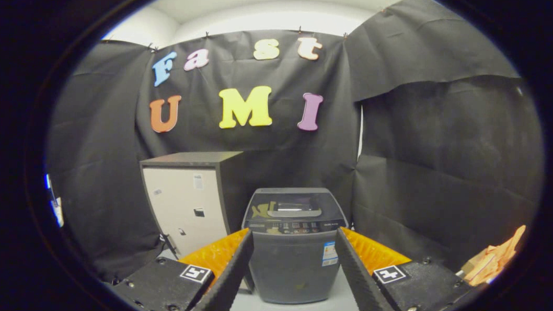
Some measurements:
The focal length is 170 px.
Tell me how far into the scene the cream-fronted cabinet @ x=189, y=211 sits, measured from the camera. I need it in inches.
It's roughly 21.2 in from the lens.
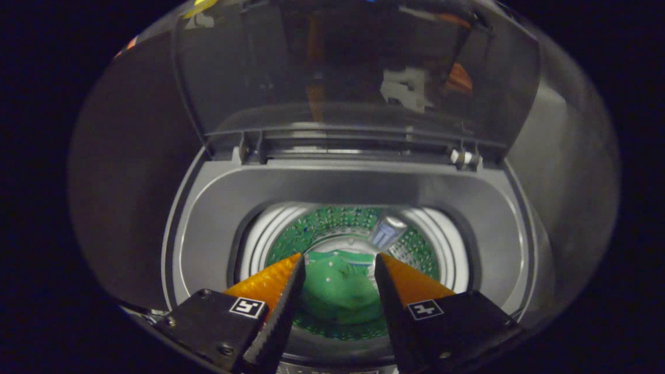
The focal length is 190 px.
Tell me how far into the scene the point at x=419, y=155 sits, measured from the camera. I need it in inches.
It's roughly 7.2 in from the lens.
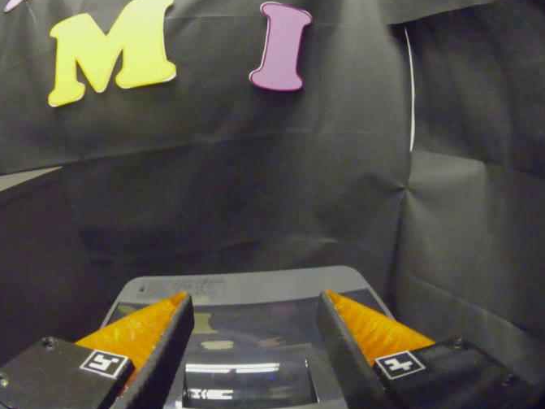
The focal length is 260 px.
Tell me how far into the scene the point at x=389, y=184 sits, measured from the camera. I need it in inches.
It's roughly 25.3 in from the lens.
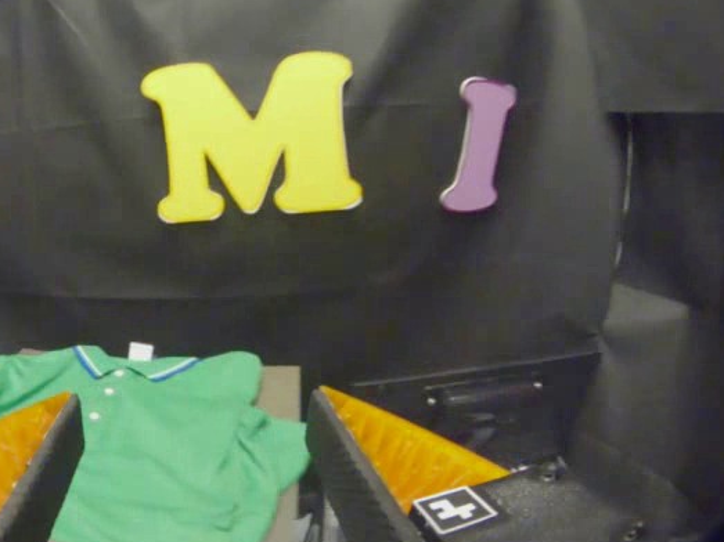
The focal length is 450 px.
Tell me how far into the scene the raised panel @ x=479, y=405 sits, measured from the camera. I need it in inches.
It's roughly 21.1 in from the lens.
